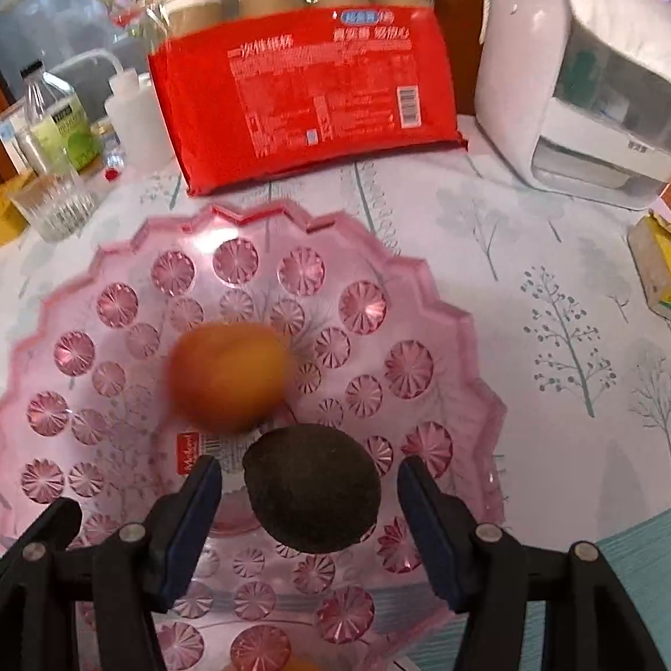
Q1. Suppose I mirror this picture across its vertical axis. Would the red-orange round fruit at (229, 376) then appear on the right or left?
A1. right

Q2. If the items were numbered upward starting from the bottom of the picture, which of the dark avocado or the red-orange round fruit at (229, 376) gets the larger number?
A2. the red-orange round fruit

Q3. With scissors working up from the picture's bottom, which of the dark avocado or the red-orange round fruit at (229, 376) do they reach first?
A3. the dark avocado

